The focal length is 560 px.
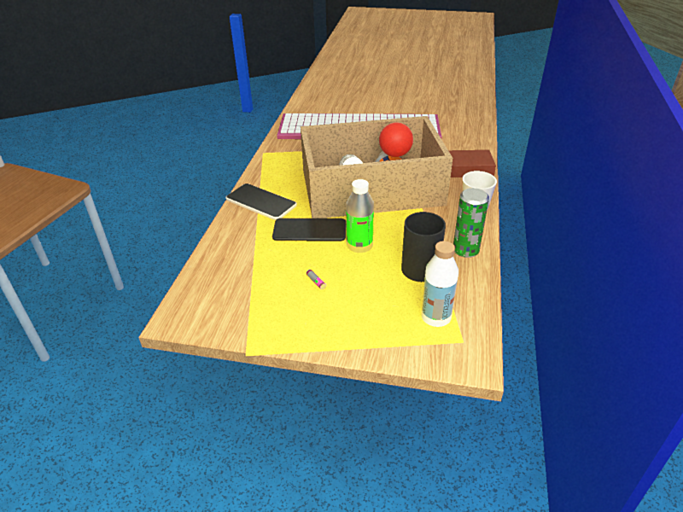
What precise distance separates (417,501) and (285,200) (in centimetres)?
88.2

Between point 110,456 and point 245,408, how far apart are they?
40.2 cm

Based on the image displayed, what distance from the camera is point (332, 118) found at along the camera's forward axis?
1.555m

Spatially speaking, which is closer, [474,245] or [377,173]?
[474,245]

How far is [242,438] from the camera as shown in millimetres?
1658

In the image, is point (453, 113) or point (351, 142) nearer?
point (351, 142)

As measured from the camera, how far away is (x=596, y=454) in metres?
1.152

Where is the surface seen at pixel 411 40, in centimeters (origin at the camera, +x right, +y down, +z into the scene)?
(25.6, -79.3, 206.5)

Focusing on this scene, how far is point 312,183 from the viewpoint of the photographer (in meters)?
1.155

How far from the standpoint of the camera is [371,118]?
1545mm

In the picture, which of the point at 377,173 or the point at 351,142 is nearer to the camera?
the point at 377,173

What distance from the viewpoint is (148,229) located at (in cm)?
245.8

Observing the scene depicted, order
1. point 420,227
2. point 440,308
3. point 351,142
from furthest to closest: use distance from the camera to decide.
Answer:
point 351,142 → point 420,227 → point 440,308

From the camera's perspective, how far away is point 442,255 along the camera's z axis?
2.885 feet

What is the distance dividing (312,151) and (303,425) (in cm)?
84.2

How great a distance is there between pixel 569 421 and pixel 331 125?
3.023ft

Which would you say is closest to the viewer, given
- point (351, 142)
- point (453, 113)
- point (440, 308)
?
point (440, 308)

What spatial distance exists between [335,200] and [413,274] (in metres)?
0.256

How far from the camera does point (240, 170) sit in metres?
2.834

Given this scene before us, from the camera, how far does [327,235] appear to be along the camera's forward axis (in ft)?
3.782

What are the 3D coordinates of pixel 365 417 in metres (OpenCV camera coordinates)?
(0.074, 0.492, 1.705)

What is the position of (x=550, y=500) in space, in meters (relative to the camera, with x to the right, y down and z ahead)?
(0.549, 0.644, 1.477)

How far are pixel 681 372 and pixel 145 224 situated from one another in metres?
2.183
